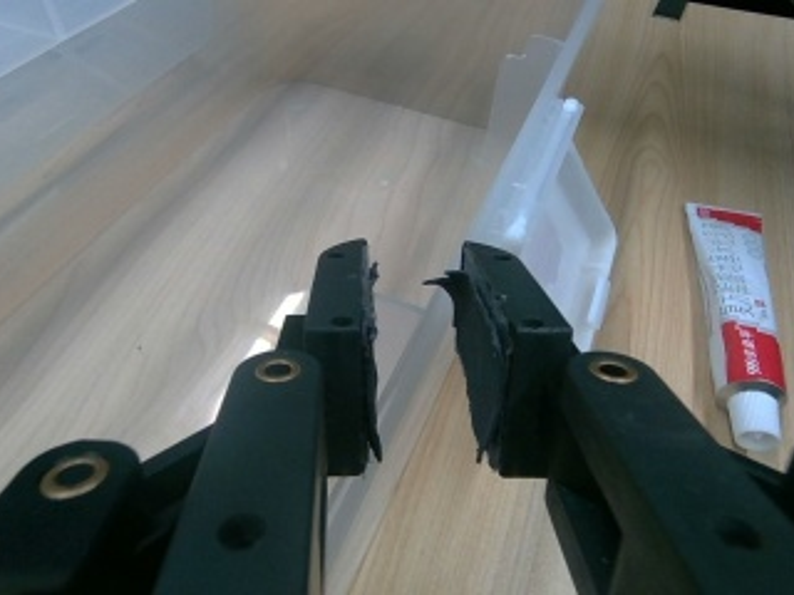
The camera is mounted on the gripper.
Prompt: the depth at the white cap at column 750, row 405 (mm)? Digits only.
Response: 188

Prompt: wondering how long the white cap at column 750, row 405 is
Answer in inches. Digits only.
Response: 0.9

